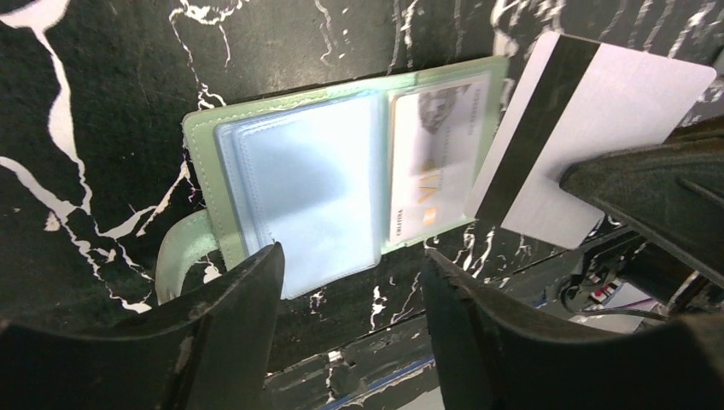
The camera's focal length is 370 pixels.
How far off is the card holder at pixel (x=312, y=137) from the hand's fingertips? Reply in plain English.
Measured from the fingertips, the card holder at pixel (x=312, y=137) is 2.0 inches away.
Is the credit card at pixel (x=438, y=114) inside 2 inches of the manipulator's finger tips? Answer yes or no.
No
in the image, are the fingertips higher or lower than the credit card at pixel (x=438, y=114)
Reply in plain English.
In the image, the fingertips appear lower than the credit card at pixel (x=438, y=114).
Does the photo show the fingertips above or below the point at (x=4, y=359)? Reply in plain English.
In the photo, the fingertips are above the point at (x=4, y=359).
